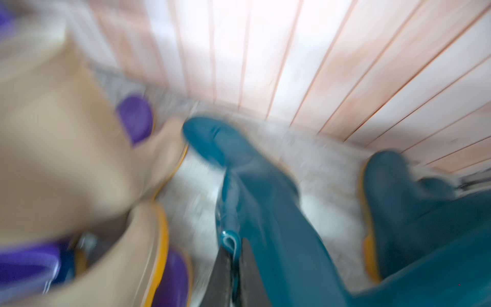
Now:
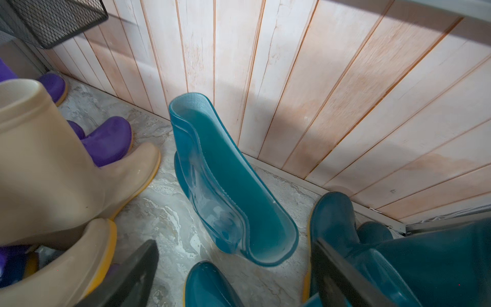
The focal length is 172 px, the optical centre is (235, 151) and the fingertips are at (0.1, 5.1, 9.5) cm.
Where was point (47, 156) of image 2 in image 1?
[84, 126]
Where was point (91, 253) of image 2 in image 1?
[147, 239]
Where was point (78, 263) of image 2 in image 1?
[138, 250]
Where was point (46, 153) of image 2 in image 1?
[82, 122]
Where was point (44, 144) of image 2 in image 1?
[78, 110]
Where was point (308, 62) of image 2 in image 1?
out of view
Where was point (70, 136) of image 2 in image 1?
[104, 101]
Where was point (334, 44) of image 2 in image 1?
out of view
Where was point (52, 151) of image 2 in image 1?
[88, 119]
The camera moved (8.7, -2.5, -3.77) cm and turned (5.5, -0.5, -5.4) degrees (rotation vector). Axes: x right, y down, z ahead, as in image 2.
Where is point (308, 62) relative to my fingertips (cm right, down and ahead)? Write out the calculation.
Same point in image 1: out of view, so can't triangulate
Depth ≈ 26.4 cm
Right of the camera ≈ 11.3 cm
Down from the camera ≈ -12.8 cm
Offset = (right, down, depth) − fingertips = (11.3, -12.8, 26.4) − (0.1, 5.1, 9.5) = (11.2, -17.9, 16.9) cm
Would the fingertips close on that exact spot? no
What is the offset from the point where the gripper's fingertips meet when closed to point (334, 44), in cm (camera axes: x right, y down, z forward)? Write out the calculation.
Same point in image 1: out of view, so can't triangulate
Depth ≈ 23.4 cm
Right of the camera ≈ 13.6 cm
Down from the camera ≈ -13.6 cm
Offset = (right, down, depth) − fingertips = (13.6, -13.6, 23.4) − (0.1, 5.1, 9.5) = (13.5, -18.7, 13.9) cm
Would the fingertips close on that exact spot? no
